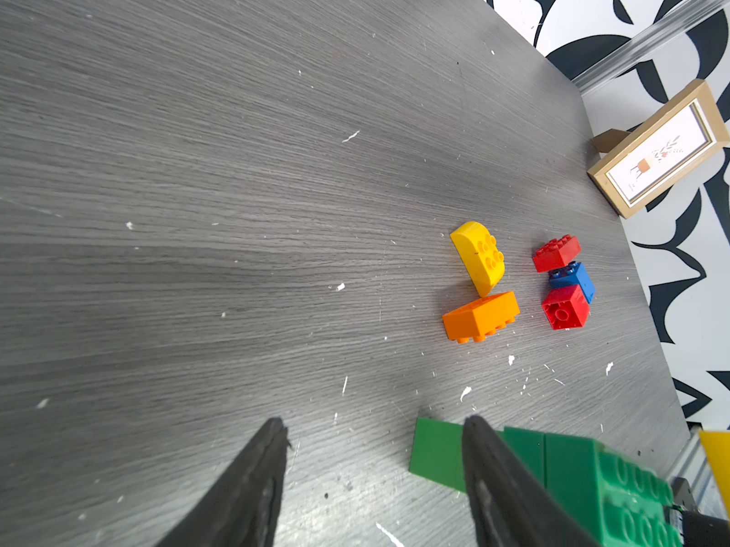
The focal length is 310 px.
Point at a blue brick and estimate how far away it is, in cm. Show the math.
Pixel: (569, 276)
Opposite edges: (554, 270), (594, 286)
Span in pixels = sqrt((594 - 554)^2 + (286 - 270)^2) = 43 px
Real span ≈ 5.3 cm
Depth = focal length * real span / span in pixels = 310 * 5.3 / 43 = 38.2 cm
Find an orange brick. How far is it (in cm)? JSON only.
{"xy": [481, 317], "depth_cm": 22.9}
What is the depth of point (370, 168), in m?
0.247
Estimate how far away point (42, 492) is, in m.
0.110
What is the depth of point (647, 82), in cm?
67.7
